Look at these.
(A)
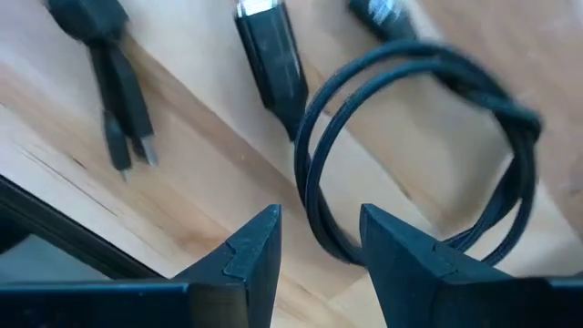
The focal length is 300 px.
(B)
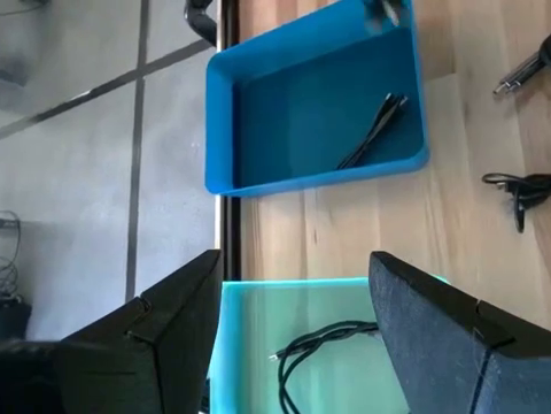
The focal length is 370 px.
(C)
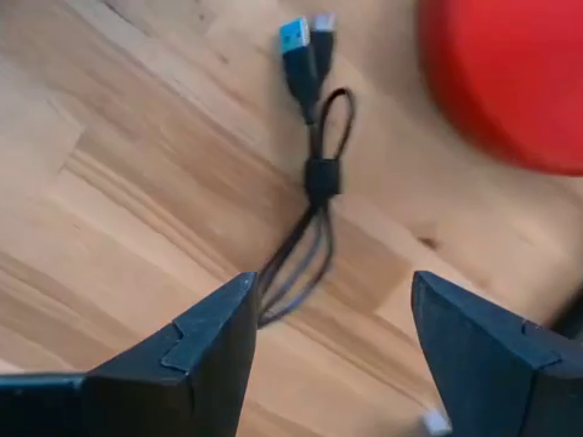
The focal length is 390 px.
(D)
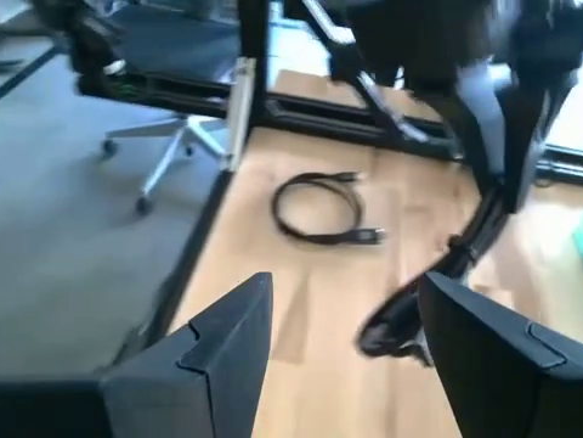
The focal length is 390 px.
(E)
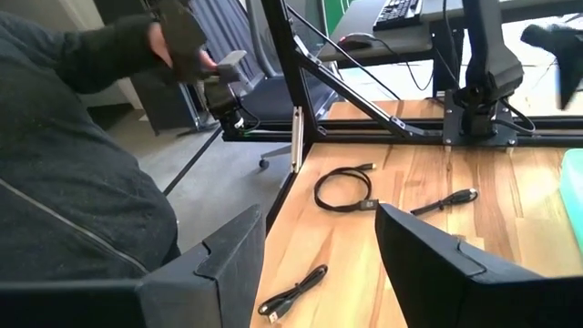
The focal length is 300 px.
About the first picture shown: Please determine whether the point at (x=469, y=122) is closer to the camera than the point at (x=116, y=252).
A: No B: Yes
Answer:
B: Yes
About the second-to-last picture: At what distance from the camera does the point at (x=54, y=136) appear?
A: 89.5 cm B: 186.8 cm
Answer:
B: 186.8 cm
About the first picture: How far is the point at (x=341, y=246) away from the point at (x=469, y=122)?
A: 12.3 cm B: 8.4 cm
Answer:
B: 8.4 cm
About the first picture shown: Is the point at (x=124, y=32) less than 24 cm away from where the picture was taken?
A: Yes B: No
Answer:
A: Yes
